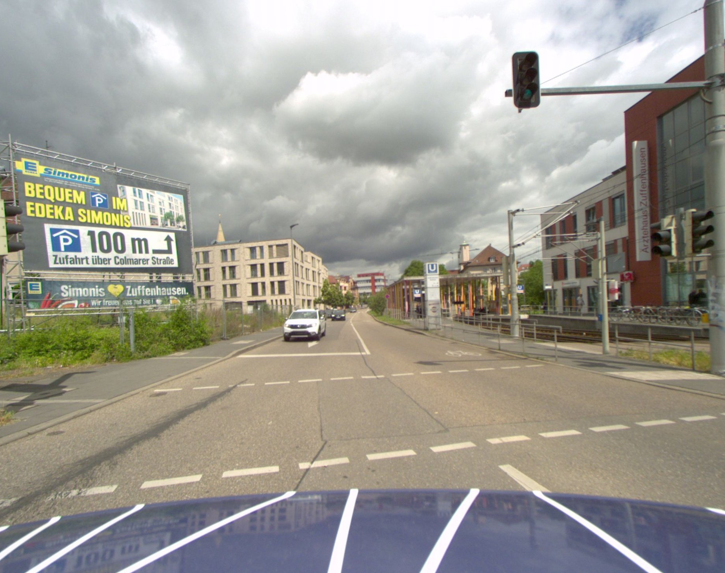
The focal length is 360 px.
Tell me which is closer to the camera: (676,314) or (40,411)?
(40,411)

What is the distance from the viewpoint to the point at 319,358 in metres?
11.8

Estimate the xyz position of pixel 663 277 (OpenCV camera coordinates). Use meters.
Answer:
(21.64, -0.55, 26.44)

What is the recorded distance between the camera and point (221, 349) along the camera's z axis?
13828 millimetres

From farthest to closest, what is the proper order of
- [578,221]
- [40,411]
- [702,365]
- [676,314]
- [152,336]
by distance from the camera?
[578,221] > [676,314] > [152,336] > [702,365] > [40,411]

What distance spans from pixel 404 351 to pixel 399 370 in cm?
368

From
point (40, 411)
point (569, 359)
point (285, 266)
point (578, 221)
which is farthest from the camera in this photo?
point (285, 266)

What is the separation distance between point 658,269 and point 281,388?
30.5 meters

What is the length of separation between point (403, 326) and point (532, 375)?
18172 mm

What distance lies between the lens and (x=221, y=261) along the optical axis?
67471 millimetres

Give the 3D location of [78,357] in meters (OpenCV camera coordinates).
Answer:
(-8.32, 2.07, 10.09)

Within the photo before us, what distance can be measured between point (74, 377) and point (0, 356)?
13.3 ft

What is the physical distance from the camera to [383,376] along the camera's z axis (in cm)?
847

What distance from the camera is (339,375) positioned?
8691mm

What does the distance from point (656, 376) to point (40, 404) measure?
40.8ft

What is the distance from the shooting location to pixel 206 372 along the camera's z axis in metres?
9.46

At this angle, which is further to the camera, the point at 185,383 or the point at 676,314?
the point at 676,314

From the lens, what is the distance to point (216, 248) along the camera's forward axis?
67766 millimetres

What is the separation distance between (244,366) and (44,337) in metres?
6.70

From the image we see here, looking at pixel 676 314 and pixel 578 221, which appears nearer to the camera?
pixel 676 314

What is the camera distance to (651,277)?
90.2 ft

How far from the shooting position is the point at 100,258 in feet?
45.2

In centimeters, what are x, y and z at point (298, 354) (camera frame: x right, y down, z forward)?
(-236, 250, 1283)
